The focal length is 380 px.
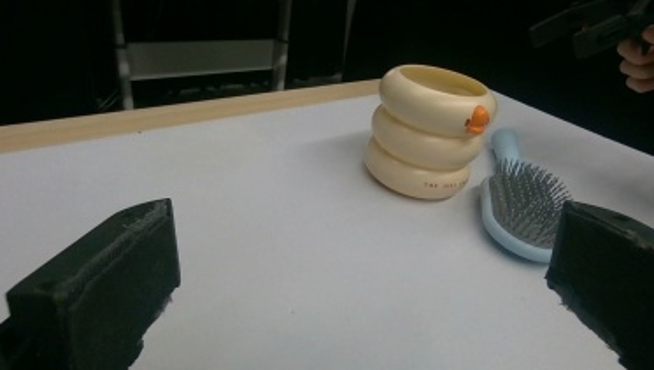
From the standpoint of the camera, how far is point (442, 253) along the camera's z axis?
0.292 meters

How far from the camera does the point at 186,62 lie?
5.402 ft

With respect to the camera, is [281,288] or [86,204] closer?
[281,288]

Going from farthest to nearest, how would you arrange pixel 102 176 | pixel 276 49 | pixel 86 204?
pixel 276 49
pixel 102 176
pixel 86 204

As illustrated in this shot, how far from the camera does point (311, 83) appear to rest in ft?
8.230

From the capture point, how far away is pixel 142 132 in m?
0.370

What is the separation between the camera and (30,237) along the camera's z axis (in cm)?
23.8

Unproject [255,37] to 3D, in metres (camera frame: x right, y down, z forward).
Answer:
(-0.345, -0.708, 1.832)

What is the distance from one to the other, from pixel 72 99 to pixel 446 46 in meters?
1.299

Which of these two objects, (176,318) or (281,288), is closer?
(176,318)

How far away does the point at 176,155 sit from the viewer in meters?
0.346

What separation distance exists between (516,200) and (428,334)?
0.532 ft

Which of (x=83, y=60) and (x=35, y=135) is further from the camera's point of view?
(x=83, y=60)

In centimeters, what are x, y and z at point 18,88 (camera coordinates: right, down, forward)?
(-95.6, -29.9, 117.9)

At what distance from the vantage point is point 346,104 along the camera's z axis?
0.525 m

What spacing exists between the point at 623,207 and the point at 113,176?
0.505m

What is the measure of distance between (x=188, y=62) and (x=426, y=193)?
1577 millimetres

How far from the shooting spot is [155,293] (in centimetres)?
7.3

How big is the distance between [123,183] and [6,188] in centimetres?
7.5

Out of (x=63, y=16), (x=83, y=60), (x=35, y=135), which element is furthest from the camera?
(x=83, y=60)

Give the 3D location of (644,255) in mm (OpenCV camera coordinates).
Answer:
(59, 13, 70)

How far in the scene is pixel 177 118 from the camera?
0.449 meters

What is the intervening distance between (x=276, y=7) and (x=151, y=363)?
188.3cm
